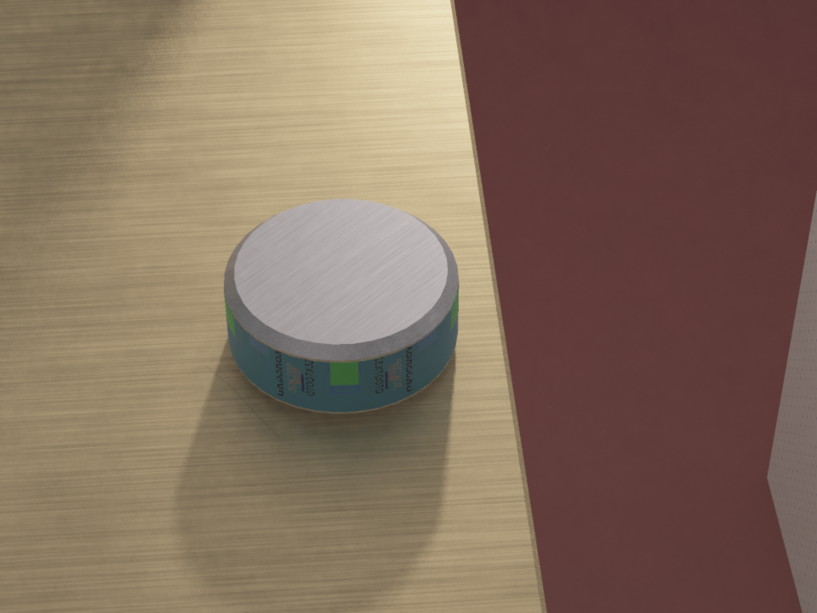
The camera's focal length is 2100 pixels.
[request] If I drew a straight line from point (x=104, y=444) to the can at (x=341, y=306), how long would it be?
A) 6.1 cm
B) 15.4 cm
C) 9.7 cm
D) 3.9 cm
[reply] C) 9.7 cm
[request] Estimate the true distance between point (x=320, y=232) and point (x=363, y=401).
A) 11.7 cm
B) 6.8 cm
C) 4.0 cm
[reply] B) 6.8 cm
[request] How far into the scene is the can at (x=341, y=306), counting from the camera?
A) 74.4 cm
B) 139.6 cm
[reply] A) 74.4 cm
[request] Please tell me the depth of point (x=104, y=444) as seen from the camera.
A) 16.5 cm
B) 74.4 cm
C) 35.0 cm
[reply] B) 74.4 cm
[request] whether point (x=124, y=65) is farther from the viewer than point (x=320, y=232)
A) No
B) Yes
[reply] B) Yes
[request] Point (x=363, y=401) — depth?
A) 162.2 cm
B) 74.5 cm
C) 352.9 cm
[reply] B) 74.5 cm
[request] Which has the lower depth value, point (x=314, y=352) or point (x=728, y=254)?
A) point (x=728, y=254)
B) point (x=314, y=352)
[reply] B) point (x=314, y=352)
